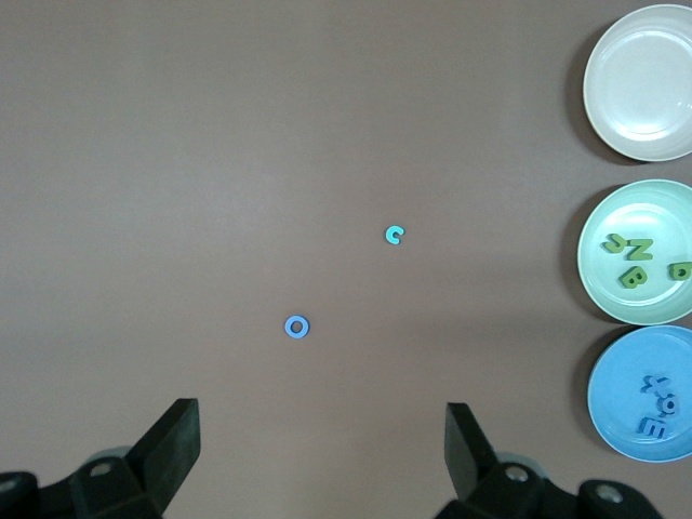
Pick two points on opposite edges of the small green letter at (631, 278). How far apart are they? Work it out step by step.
Actual span ≈ 3.5 cm
Endpoints: (621, 284), (645, 272)
Apparent span = √((645 − 621)² + (284 − 272)²) = 27 px
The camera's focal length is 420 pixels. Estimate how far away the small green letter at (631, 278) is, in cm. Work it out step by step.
Depth = focal length × actual span ÷ apparent span = 420 × 3.5 ÷ 27 = 54.4 cm
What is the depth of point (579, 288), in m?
0.593
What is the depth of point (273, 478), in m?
0.622
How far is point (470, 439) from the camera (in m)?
0.123
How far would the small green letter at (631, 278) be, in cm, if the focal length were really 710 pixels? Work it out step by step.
Depth = focal length × actual span ÷ apparent span = 710 × 3.5 ÷ 27 = 92.0 cm
